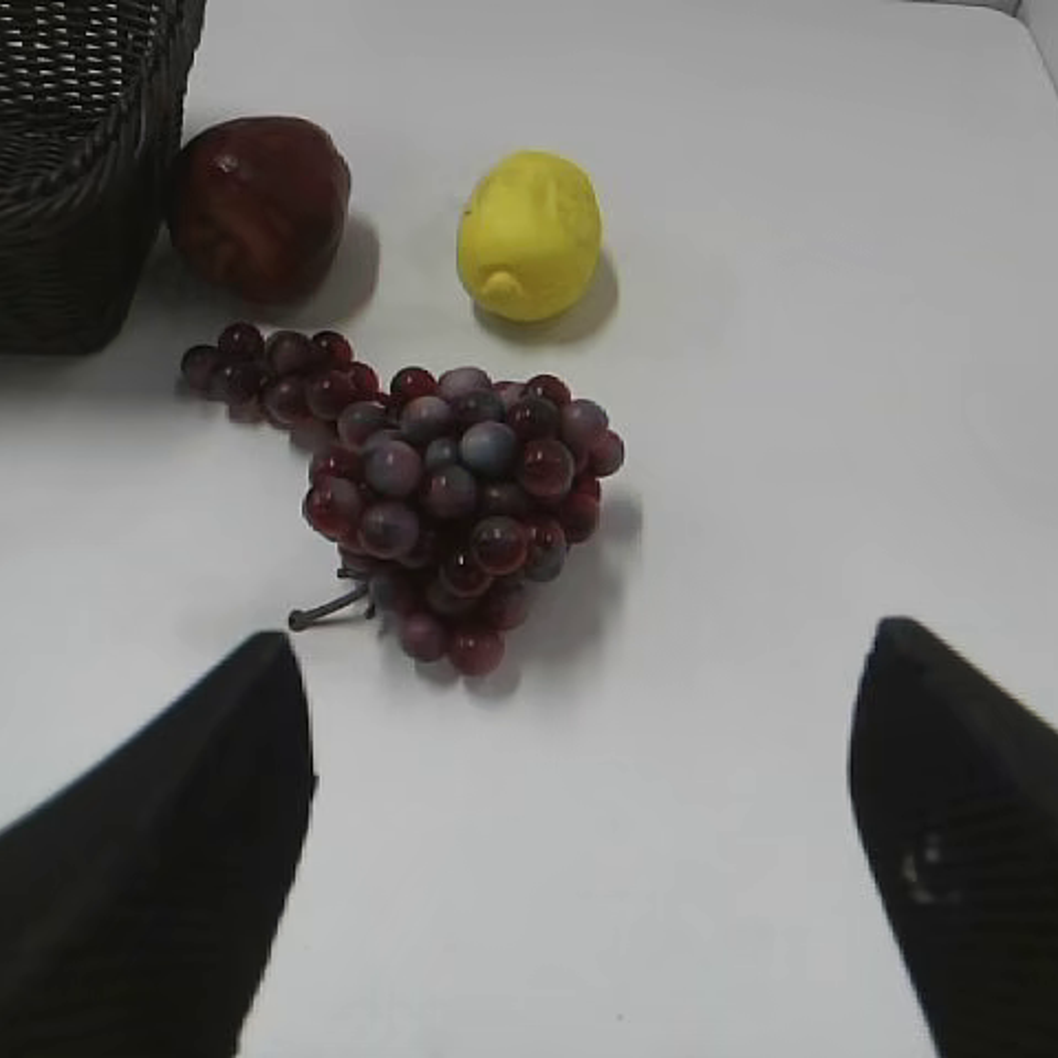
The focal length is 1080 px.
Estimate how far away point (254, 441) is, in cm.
43.2
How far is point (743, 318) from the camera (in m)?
0.50
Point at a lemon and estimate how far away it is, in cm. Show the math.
Pixel: (532, 234)
Endpoints: (530, 150), (530, 325)
Apparent size = 325 - 150 = 175 px
Actual size ~ 7.4 cm
Depth = focal length * actual size / apparent size = 1080 * 7.4 / 175 = 45.7 cm
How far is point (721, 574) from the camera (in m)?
0.41
